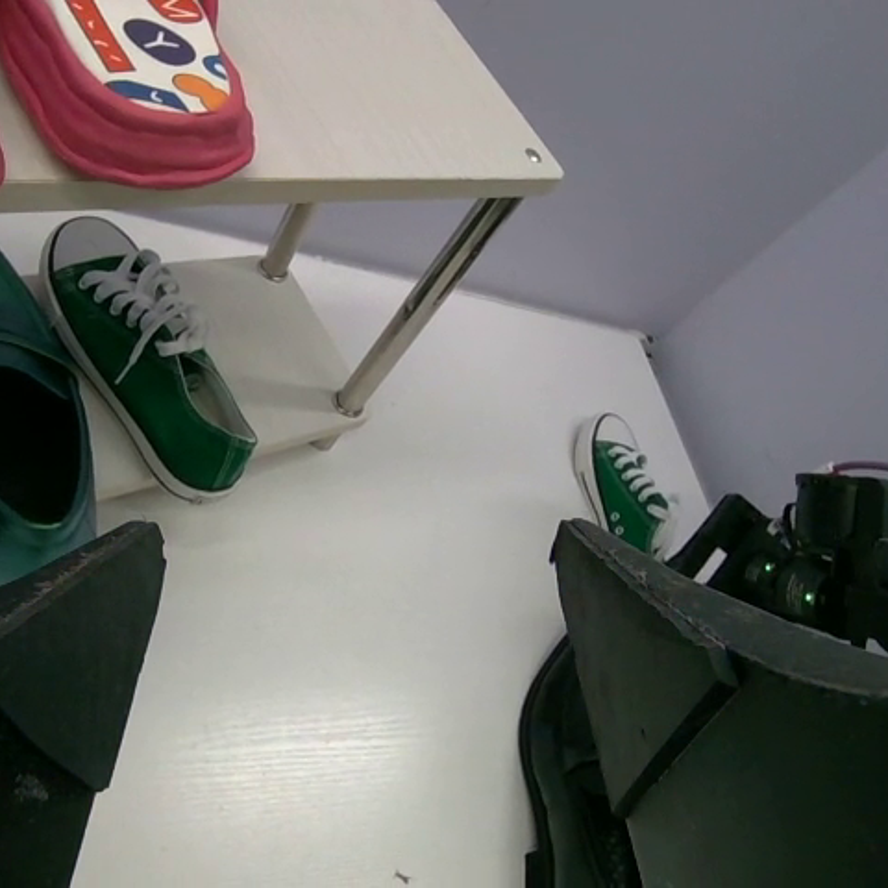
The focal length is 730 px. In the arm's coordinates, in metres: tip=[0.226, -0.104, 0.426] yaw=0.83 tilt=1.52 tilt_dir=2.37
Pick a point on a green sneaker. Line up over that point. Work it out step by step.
Green sneaker: pixel (124, 319)
Where the gripper would land: (87, 827)
Gap right in the image ~ -0.059 m (as if seen from straight overhead; perspective puts the point's pixel right of the landing spot)
Gap up in the image ~ 0.311 m
Image right, in the arm's axes = (cos(yaw), sin(yaw)) = (cos(0.83), sin(0.83)) = (0.675, 0.738)
Image up, in the arm's axes = (-sin(yaw), cos(yaw)) = (-0.738, 0.675)
Move = gap right * image right + gap up * image up = -0.059 * (0.675, 0.738) + 0.311 * (-0.738, 0.675) = (-0.269, 0.166) m
Target = tip + move = (0.226, -0.104) + (-0.269, 0.166) = (-0.043, 0.062) m
Length of the move = sqrt((-0.269)**2 + 0.166**2) = 0.316 m
Lined up already (within 0.02 m)? 0.316 >= 0.02, so no
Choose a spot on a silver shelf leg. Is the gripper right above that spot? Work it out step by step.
Silver shelf leg: pixel (489, 213)
Where the gripper would land: (87, 827)
Gap right in the image ~ 0.139 m
Gap up in the image ~ 0.329 m
Image right, in the arm's axes = (cos(yaw), sin(yaw)) = (cos(0.83), sin(0.83)) = (0.675, 0.738)
Image up, in the arm's axes = (-sin(yaw), cos(yaw)) = (-0.738, 0.675)
Move = gap right * image right + gap up * image up = 0.139 * (0.675, 0.738) + 0.329 * (-0.738, 0.675) = (-0.149, 0.325) m
Target = tip + move = (0.226, -0.104) + (-0.149, 0.325) = (0.077, 0.221) m
Length of the move = sqrt((-0.149)**2 + 0.325**2) = 0.358 m
Lined up (within 0.02 m)? 0.358 >= 0.02, so no
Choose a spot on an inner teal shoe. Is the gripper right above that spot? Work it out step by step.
Inner teal shoe: pixel (0, 383)
Where the gripper would land: (87, 827)
Gap right in the image ~ -0.115 m
Gap up in the image ~ 0.210 m
Image right, in the arm's axes = (cos(yaw), sin(yaw)) = (cos(0.83), sin(0.83)) = (0.675, 0.738)
Image up, in the arm's axes = (-sin(yaw), cos(yaw)) = (-0.738, 0.675)
Move = gap right * image right + gap up * image up = -0.115 * (0.675, 0.738) + 0.210 * (-0.738, 0.675) = (-0.233, 0.057) m
Target = tip + move = (0.226, -0.104) + (-0.233, 0.057) = (-0.007, -0.047) m
Length of the move = sqrt((-0.233)**2 + 0.057**2) = 0.240 m
Lined up (within 0.02 m)? 0.240 >= 0.02, so no
